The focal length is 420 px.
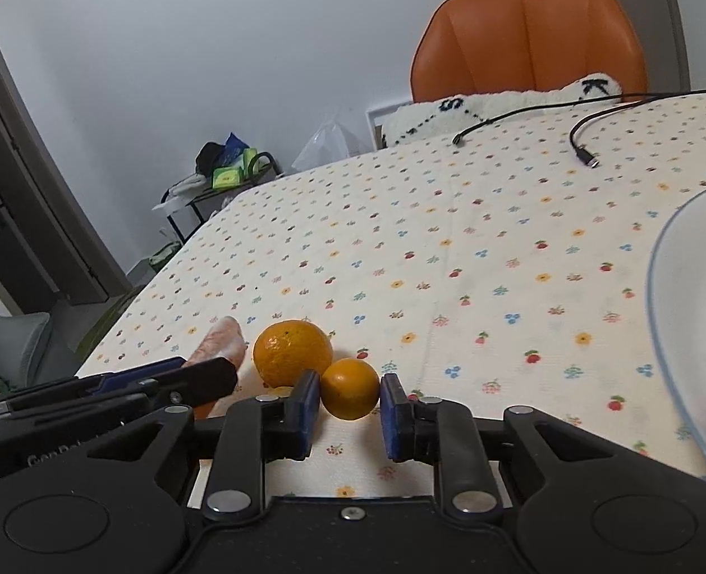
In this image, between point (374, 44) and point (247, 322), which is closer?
point (247, 322)

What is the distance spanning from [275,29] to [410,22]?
1.834ft

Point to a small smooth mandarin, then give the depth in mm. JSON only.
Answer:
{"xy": [351, 388], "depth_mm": 132}

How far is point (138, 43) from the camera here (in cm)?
161.3

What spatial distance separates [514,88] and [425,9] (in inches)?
34.42

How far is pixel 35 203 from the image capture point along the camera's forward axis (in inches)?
86.69

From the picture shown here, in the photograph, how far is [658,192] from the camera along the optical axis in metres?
0.221

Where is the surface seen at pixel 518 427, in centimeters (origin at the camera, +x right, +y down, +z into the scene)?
(3.5, 3.0, 8.1)

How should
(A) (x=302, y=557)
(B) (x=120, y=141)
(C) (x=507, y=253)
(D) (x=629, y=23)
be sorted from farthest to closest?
(B) (x=120, y=141) > (D) (x=629, y=23) > (C) (x=507, y=253) > (A) (x=302, y=557)

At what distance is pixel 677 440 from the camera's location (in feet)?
0.367

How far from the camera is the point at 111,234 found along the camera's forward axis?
2.429 metres

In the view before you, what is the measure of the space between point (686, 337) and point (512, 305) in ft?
0.314

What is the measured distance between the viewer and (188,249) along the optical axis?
45.8cm

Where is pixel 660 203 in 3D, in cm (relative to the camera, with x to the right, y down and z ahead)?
(19.8, -5.3, 21.3)

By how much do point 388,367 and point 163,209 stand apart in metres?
1.979

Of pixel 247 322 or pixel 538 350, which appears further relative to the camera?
pixel 247 322

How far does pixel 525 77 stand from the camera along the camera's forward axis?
0.693m

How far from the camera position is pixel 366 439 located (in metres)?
0.174
